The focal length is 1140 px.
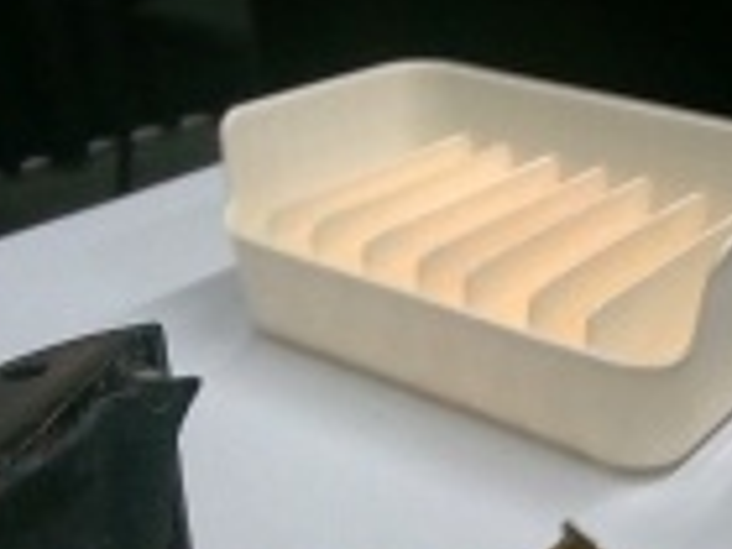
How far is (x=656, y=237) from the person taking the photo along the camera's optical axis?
1.431 ft

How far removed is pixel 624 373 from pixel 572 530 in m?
0.06

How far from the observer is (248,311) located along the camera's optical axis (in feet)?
1.75

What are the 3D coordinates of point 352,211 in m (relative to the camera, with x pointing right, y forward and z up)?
(-0.003, 0.467, 0.025)

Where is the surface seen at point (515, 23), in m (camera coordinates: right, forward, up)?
(0.180, 1.353, 0.297)

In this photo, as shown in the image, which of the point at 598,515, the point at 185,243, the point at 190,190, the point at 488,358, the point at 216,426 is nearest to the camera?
the point at 598,515

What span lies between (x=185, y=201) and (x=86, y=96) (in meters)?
2.13

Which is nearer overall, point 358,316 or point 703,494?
point 703,494

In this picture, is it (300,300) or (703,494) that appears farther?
(300,300)

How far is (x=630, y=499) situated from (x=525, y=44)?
1036 mm

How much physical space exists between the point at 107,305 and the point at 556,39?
87.6 centimetres

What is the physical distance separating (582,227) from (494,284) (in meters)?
0.06

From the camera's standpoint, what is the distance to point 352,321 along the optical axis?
0.45 m

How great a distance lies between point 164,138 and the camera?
2813 mm

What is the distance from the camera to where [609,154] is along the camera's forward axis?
1.614 feet

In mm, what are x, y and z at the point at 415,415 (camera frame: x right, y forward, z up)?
(20, 440, -54)

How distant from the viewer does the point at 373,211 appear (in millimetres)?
472

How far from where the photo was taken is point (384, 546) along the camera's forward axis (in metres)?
0.37

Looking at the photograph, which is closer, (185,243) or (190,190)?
(185,243)

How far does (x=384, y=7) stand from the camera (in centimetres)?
154.1

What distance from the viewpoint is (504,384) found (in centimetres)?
40.7

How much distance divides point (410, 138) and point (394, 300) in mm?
152

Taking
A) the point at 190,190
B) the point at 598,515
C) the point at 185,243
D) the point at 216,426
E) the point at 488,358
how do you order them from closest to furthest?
the point at 598,515 < the point at 488,358 < the point at 216,426 < the point at 185,243 < the point at 190,190
